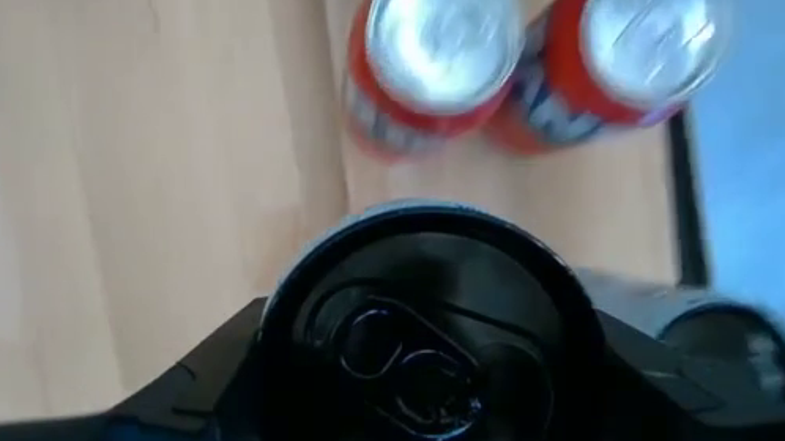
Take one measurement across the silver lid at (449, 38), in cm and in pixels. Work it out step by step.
True size ≈ 5.5 cm
Edge pixels: (366, 38), (522, 38)
Apparent size = 522 - 366 = 156 px
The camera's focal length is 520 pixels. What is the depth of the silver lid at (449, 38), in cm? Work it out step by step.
Distance = focal length × true size / apparent size = 520 × 5.5 / 156 = 18.3 cm
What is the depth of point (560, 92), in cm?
20.0
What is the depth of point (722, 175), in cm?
90.5
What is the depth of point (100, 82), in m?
0.330
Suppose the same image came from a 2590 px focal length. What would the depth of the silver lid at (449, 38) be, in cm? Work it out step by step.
Distance = focal length × true size / apparent size = 2590 × 5.5 / 156 = 91.3 cm
